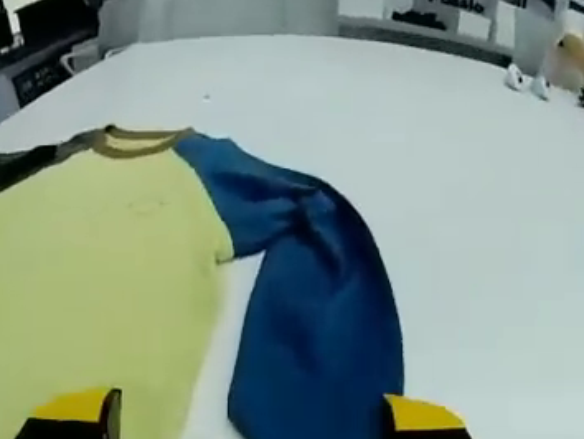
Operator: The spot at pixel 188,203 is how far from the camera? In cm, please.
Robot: ~29.2 cm
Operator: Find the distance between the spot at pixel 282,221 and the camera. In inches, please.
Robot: ~10.7 in
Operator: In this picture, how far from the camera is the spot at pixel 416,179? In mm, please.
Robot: ~344 mm
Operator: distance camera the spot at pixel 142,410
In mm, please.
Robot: ~157 mm
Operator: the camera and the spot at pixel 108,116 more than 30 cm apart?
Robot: Yes
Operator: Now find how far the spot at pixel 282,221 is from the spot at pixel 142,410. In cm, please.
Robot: ~17.0 cm
